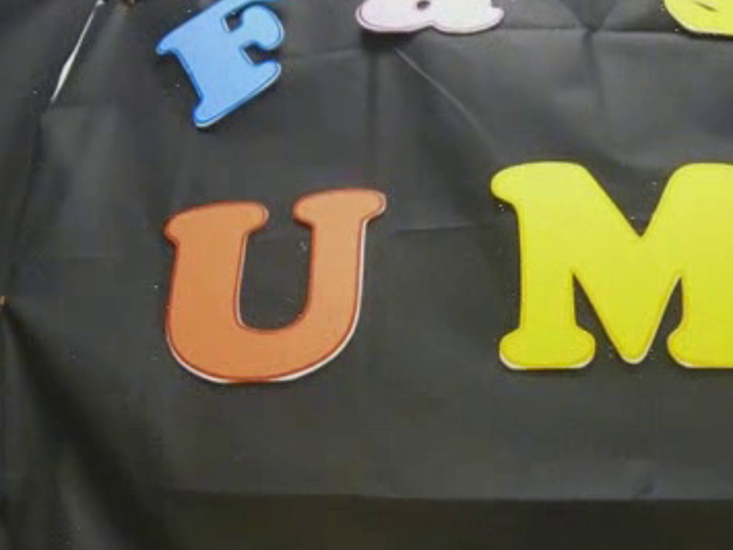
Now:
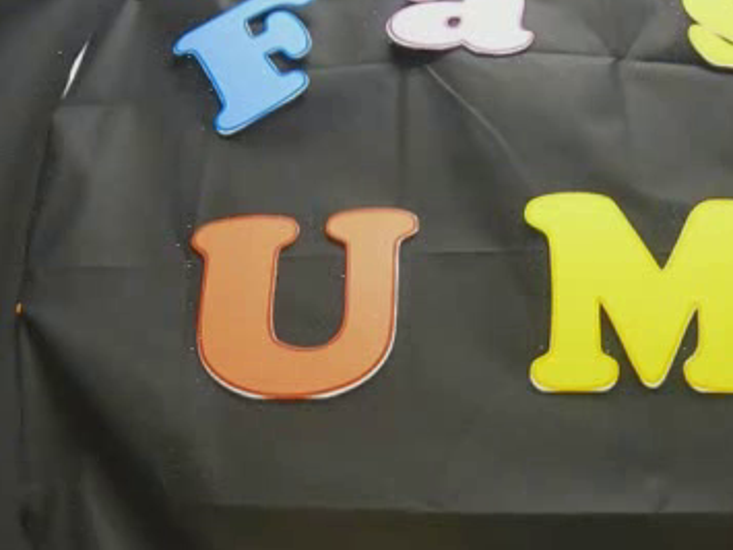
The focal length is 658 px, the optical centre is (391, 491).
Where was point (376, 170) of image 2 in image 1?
[346, 153]
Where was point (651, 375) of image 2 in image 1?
[632, 350]
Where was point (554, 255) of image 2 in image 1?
[523, 226]
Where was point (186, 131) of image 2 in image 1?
[166, 125]
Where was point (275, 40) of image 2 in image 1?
[250, 33]
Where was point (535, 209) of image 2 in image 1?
[503, 181]
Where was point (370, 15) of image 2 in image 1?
[343, 4]
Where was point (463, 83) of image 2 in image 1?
[432, 63]
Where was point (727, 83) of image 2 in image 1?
[708, 49]
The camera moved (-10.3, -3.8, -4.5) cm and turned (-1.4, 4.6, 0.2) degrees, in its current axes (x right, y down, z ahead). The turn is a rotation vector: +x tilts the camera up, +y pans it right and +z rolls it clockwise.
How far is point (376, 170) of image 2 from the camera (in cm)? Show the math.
Same point in image 1: (346, 153)
Lens distortion: too large to triangulate
Depth ≈ 81.0 cm
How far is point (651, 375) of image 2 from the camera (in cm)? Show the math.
Same point in image 1: (632, 350)
Lens distortion: too large to triangulate
Depth ≈ 75.0 cm
